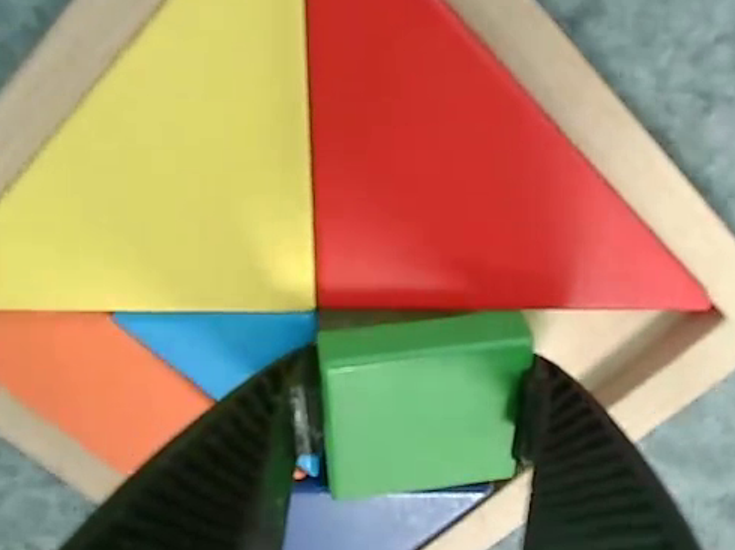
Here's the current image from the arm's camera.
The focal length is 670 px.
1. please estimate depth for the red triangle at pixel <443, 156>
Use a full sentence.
From the look of it, the red triangle at pixel <443, 156> is 106 millimeters from the camera.
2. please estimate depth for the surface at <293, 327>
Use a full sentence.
From the look of it, the surface at <293, 327> is 118 millimeters from the camera.
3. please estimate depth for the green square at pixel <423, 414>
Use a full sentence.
From the look of it, the green square at pixel <423, 414> is 113 millimeters from the camera.
